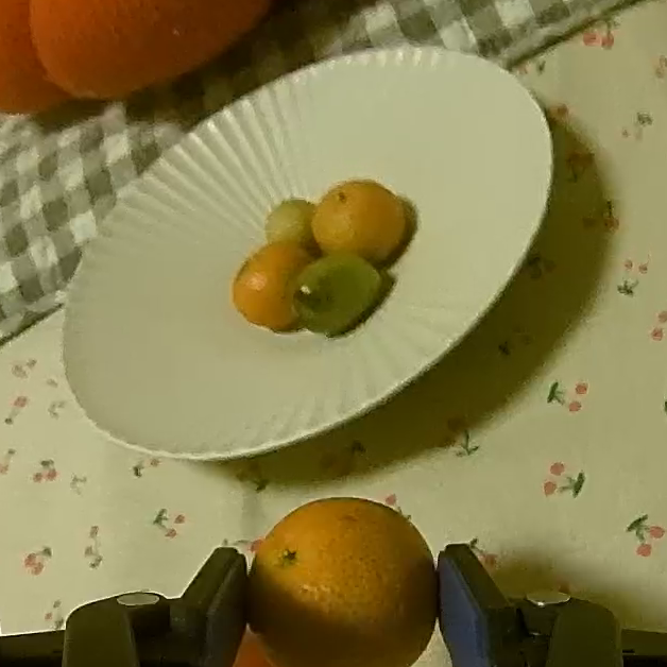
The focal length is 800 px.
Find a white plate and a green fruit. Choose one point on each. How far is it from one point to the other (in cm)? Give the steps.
White plate: pixel (168, 371), depth ≈ 30.0 cm
Green fruit: pixel (339, 289), depth ≈ 27.8 cm
Difference in the image plane ≈ 7.2 cm
Depth difference = 30.0 - 27.8 = 2.2 cm
Total distance = √(difference in the image plane² + depth difference²) = √(7.2² + 2.2²) = 7.5 cm
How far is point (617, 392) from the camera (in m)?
0.228
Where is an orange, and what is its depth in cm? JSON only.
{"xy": [344, 577], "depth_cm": 12.8}
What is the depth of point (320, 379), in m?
0.267
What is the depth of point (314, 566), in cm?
12.9
